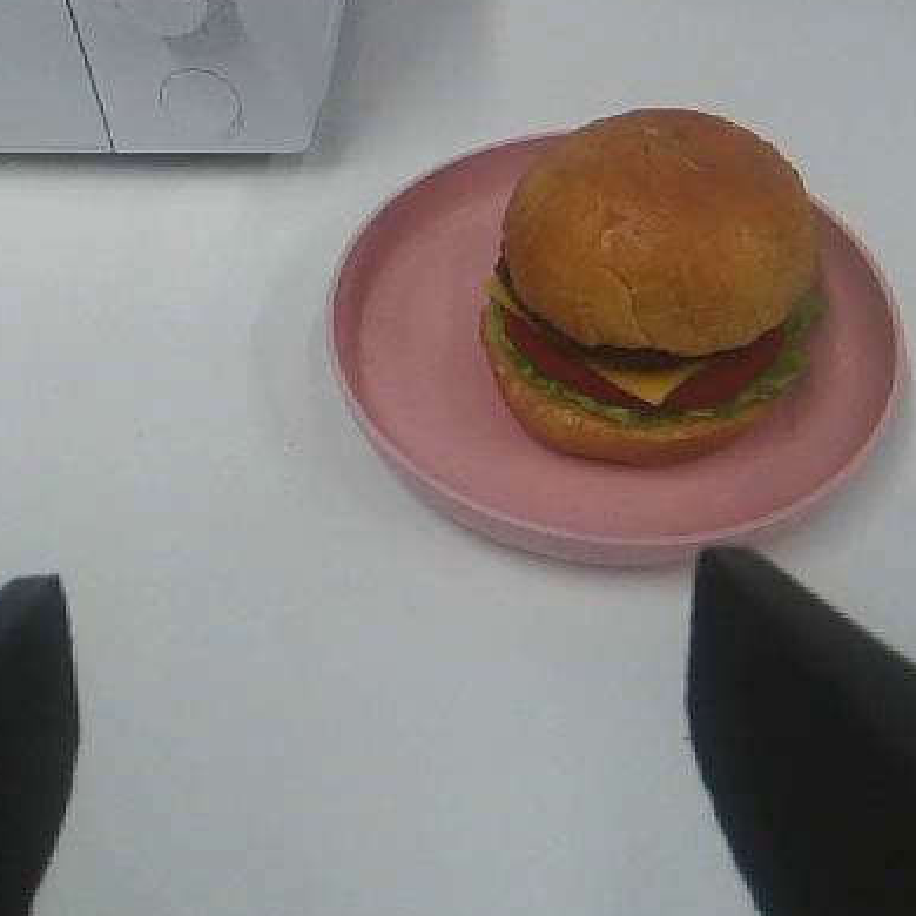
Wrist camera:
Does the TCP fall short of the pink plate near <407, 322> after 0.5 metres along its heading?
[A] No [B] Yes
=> [A]
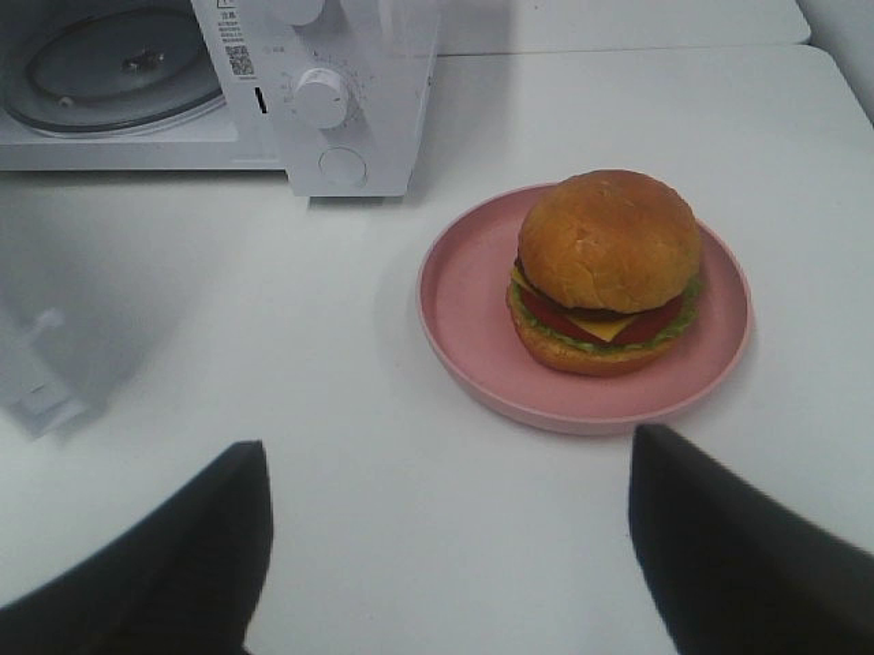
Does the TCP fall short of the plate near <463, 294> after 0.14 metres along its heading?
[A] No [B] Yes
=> [B]
